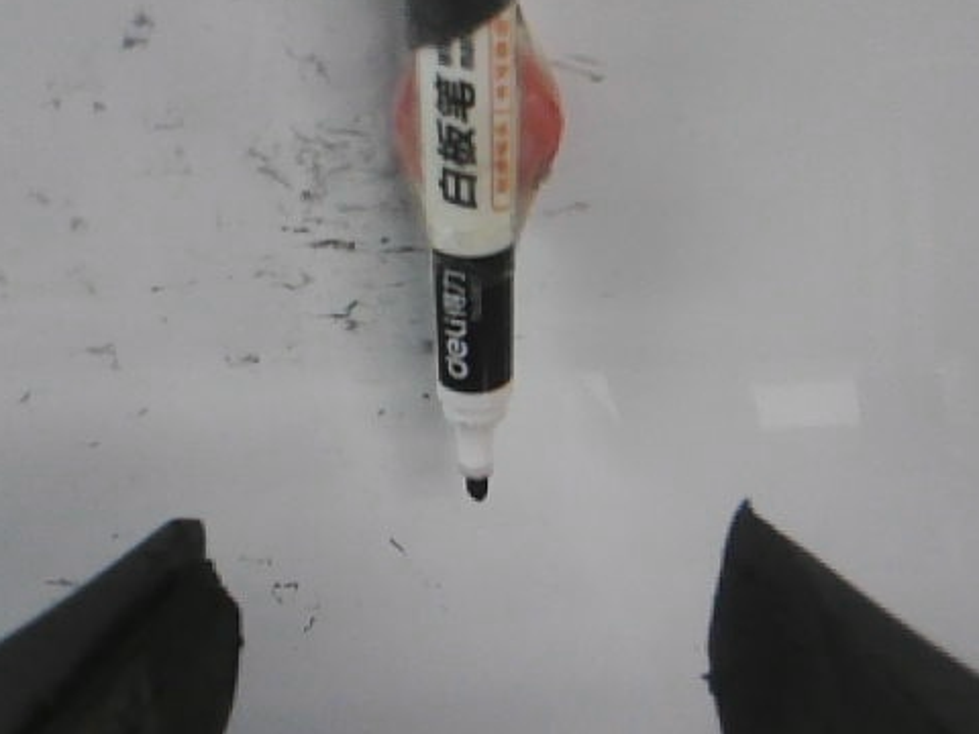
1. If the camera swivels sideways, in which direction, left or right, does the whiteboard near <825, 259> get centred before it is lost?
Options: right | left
right
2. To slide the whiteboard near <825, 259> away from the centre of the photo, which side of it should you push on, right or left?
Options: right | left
left
